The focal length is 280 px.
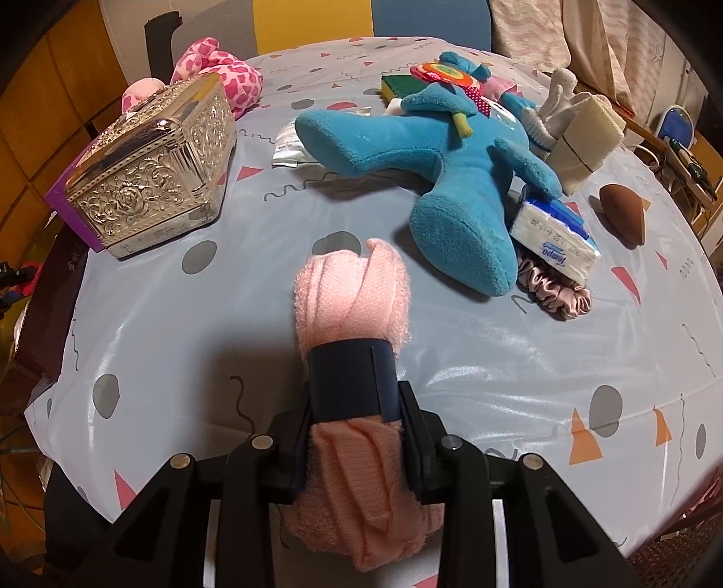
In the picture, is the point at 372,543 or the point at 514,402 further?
the point at 514,402

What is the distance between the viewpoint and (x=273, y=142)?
9.51 inches

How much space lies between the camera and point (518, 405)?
112 millimetres

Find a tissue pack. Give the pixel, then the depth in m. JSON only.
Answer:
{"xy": [555, 240], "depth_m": 0.112}

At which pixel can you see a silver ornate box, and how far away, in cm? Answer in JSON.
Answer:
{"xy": [153, 172], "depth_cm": 13.1}

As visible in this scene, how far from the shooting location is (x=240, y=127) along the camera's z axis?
0.906 ft

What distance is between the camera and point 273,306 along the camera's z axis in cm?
14.9

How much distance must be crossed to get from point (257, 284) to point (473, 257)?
0.393 feet

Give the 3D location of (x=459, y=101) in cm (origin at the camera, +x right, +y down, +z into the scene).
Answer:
(6.8, -13.9, 13.1)

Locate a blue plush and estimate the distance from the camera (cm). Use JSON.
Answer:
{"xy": [433, 163], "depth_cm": 15.5}

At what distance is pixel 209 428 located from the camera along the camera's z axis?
11.8cm

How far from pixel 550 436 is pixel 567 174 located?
0.228 metres

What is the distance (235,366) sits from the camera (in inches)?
5.26

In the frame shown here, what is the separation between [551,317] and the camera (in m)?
0.132

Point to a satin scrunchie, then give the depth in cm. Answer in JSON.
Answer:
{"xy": [555, 294], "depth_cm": 12.4}

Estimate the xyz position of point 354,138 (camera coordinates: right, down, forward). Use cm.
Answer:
(-0.1, -10.4, 13.9)

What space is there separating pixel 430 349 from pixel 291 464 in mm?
86

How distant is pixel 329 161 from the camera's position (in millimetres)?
154

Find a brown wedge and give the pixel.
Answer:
[623, 213]

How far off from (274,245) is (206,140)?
0.106 metres

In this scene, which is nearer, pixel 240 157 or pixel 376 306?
pixel 376 306

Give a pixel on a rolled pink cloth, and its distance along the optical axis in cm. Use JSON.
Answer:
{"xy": [352, 294], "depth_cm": 10.5}

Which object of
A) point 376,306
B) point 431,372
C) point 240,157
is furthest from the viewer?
point 240,157
